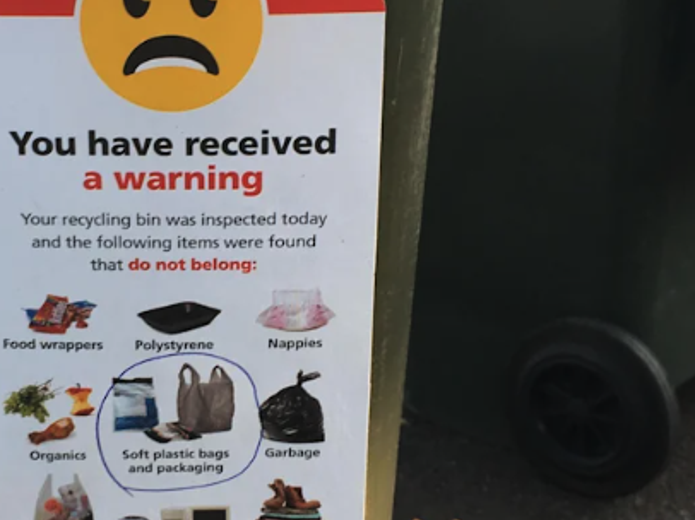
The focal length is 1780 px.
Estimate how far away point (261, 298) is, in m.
1.011
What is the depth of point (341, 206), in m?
0.992
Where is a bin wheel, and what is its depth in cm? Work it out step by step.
Location: (593, 409)
Edges: (545, 329), (641, 488)
Span in the image = sqrt((641 - 545)**2 + (488 - 329)**2) = 186 px
Actual span ~ 20.0 cm
Distance from the camera = focal length * actual span / span in the image = 1780 * 20.0 / 186 = 191.4 cm
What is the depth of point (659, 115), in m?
1.832
